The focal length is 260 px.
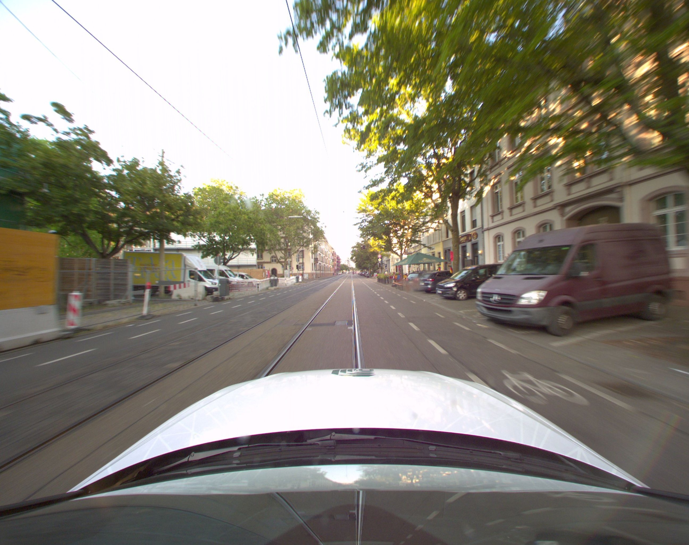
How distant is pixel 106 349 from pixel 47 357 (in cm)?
101

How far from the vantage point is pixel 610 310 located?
633 centimetres

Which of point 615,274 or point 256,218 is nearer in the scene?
point 615,274

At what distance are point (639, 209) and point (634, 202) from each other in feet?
1.12

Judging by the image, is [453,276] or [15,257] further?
[453,276]

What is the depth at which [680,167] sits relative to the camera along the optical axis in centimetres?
459

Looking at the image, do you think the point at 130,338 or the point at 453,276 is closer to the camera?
the point at 130,338

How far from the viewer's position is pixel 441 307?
1123 centimetres

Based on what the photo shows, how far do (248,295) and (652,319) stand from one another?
21443 millimetres

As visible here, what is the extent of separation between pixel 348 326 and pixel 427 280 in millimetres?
10322

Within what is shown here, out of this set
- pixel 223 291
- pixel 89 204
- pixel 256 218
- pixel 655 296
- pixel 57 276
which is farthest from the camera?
pixel 256 218

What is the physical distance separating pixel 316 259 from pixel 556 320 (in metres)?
71.6

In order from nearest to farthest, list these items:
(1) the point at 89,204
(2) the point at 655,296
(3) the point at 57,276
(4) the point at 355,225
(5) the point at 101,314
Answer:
(2) the point at 655,296 < (3) the point at 57,276 < (5) the point at 101,314 < (1) the point at 89,204 < (4) the point at 355,225

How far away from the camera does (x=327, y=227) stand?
59969 mm

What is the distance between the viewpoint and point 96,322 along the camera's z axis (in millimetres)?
9888

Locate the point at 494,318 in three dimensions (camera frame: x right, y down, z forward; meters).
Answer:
(3.84, 1.24, 6.83)

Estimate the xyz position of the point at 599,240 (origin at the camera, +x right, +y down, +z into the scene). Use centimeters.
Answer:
(618, -73, 639)

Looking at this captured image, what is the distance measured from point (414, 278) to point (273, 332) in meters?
13.8

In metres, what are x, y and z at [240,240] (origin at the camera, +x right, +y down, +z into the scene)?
(-10.71, -2.95, 25.31)

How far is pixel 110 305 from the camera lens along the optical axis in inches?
529

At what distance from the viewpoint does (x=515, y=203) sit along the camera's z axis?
55.0ft

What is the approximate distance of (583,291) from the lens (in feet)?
19.9

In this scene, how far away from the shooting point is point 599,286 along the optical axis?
6209mm
